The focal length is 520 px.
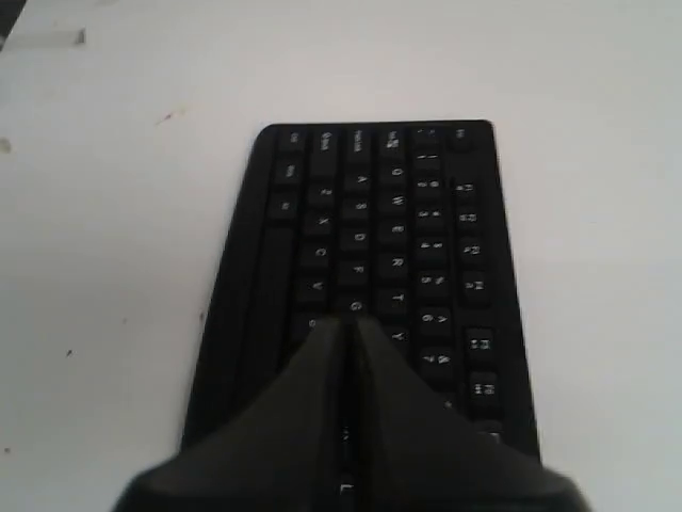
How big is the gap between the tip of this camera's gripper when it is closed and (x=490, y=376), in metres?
0.121

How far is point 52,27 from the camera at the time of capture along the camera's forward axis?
0.404m

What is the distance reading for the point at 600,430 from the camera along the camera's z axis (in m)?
0.230

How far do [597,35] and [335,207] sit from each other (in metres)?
0.233

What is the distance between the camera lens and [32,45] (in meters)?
0.394

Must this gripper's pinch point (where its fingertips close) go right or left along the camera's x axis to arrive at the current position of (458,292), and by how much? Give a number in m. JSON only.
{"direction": "right", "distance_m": 0.054}

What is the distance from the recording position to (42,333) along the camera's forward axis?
26.8 cm

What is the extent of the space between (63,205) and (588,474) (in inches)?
11.99

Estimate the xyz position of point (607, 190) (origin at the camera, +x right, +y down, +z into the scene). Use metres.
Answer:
(0.149, -0.025, 0.295)

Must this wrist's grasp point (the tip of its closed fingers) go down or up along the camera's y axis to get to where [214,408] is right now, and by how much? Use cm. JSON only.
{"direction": "down", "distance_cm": 4.1}

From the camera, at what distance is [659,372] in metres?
0.242

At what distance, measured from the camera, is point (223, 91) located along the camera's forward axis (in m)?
0.356

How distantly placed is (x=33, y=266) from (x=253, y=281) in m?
0.129

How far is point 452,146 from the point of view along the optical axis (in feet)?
0.966

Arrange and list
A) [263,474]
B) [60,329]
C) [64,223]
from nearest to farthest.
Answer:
[263,474]
[60,329]
[64,223]

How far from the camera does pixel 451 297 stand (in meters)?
0.244

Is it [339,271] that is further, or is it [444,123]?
[444,123]

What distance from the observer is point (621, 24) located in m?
0.370

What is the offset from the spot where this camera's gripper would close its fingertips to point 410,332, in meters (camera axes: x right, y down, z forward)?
(0.030, 0.010, 0.116)

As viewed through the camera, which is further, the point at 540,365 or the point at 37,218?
the point at 37,218

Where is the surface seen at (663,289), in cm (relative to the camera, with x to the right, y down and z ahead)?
(16.0, 2.7, 26.3)

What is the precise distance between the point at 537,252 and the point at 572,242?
0.065 feet

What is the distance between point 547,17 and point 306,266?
0.265 metres

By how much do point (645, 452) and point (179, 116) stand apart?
0.314 metres

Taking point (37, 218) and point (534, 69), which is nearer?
point (37, 218)

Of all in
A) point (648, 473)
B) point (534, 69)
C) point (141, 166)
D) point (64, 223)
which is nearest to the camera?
point (648, 473)

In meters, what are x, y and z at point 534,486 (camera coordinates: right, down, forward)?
(0.020, 0.026, 0.054)
